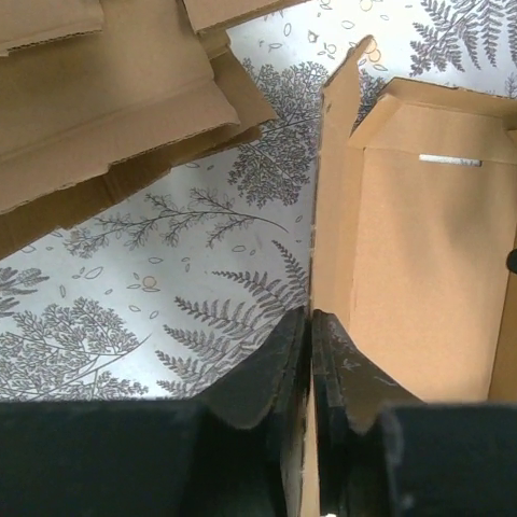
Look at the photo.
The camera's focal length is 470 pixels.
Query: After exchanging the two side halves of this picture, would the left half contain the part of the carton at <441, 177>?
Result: yes
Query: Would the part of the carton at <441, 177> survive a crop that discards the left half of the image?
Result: yes
